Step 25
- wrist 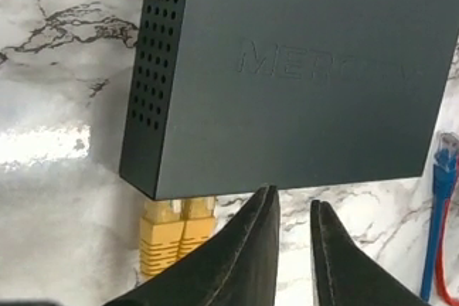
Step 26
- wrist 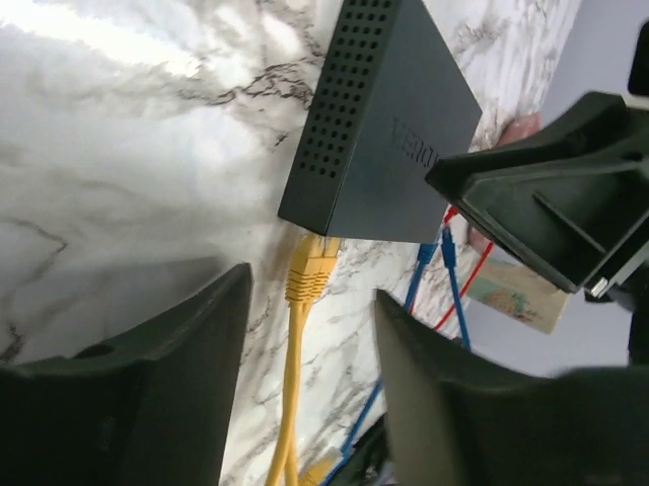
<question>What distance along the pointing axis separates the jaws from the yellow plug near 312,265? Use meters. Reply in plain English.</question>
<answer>About 0.023 m, forward only.</answer>
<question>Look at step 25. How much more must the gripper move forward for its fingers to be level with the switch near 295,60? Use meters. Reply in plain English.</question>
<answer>Around 0.072 m to go.</answer>
